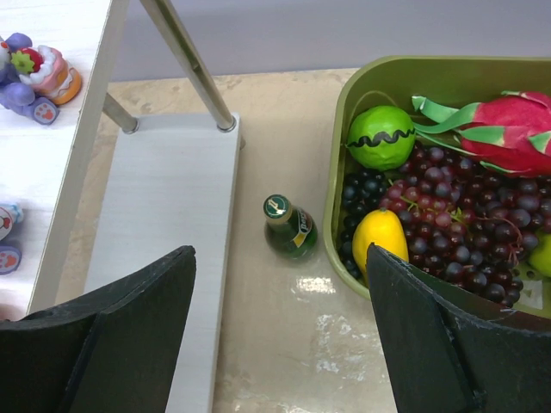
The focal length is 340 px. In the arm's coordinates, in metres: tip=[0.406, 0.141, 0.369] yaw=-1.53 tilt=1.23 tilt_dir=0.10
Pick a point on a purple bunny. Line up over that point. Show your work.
Purple bunny: pixel (18, 96)
Going straight down, the gripper lands at: (322, 309)
Offset right in the image ≈ -0.132 m
Offset up in the image ≈ 0.079 m
Image right, in the arm's axes = (cos(yaw), sin(yaw)) = (cos(-1.53), sin(-1.53)) = (0.041, -0.999)
Image up, in the arm's axes = (-sin(yaw), cos(yaw)) = (0.999, 0.041)
Move = offset right · image right + offset up · image up = -0.132 · (0.041, -0.999) + 0.079 · (0.999, 0.041) = (0.074, 0.135) m
Target = tip + move = (0.406, 0.141) + (0.074, 0.135) = (0.480, 0.276) m
Distance to move = √(0.074² + 0.135²) = 0.154 m
Already lined up (within 0.02 m)? 0.154 ≥ 0.02, so no
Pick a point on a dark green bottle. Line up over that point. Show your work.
Dark green bottle: pixel (289, 228)
Going straight down, the gripper lands at: (322, 309)
Offset right in the image ≈ -0.025 m
Offset up in the image ≈ 0.076 m
Image right, in the arm's axes = (cos(yaw), sin(yaw)) = (cos(-1.53), sin(-1.53)) = (0.041, -0.999)
Image up, in the arm's axes = (-sin(yaw), cos(yaw)) = (0.999, 0.041)
Move = offset right · image right + offset up · image up = -0.025 · (0.041, -0.999) + 0.076 · (0.999, 0.041) = (0.075, 0.028) m
Target = tip + move = (0.406, 0.141) + (0.075, 0.028) = (0.481, 0.169) m
Distance to move = √(0.075² + 0.028²) = 0.080 m
Already lined up (within 0.02 m)? 0.080 ≥ 0.02, so no
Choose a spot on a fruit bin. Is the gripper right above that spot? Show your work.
Fruit bin: pixel (454, 81)
Going straight down, the gripper lands at: (322, 309)
Offset right in the image ≈ 0.174 m
Offset up in the image ≈ 0.250 m
Image right, in the arm's axes = (cos(yaw), sin(yaw)) = (cos(-1.53), sin(-1.53)) = (0.041, -0.999)
Image up, in the arm's axes = (-sin(yaw), cos(yaw)) = (0.999, 0.041)
Move = offset right · image right + offset up · image up = 0.174 · (0.041, -0.999) + 0.250 · (0.999, 0.041) = (0.257, -0.164) m
Target = tip + move = (0.406, 0.141) + (0.257, -0.164) = (0.663, -0.023) m
Distance to move = √(0.257² + (-0.164)²) = 0.305 m
Lined up (within 0.02 m)? 0.305 ≥ 0.02, so no
